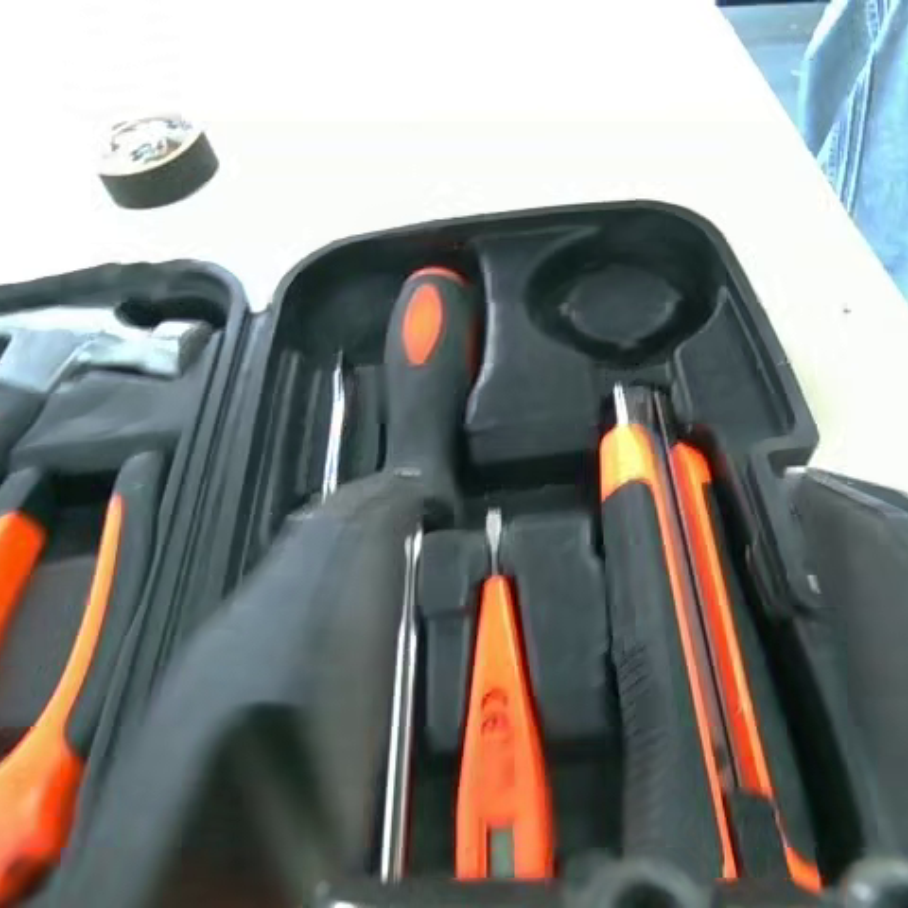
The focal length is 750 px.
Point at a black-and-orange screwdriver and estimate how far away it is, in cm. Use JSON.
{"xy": [504, 812], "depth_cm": 13.6}
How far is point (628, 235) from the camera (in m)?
0.237
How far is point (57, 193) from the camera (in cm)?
33.2
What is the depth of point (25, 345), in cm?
22.8
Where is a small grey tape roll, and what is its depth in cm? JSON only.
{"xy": [159, 159], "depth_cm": 31.3}
